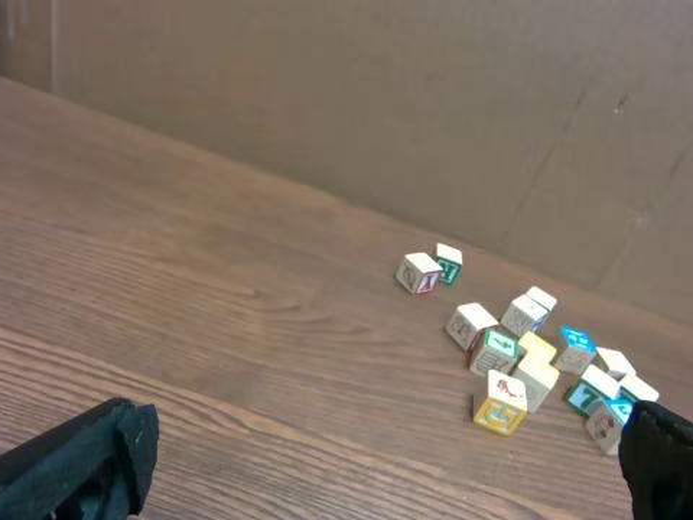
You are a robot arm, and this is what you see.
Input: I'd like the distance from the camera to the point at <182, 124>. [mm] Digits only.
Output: 638
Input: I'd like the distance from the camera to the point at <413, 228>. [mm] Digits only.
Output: 613
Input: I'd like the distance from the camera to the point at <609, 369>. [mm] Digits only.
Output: 412
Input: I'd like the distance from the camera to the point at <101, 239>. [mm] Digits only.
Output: 400
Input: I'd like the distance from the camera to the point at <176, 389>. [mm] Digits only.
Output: 296
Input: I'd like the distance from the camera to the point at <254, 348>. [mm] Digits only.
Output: 345
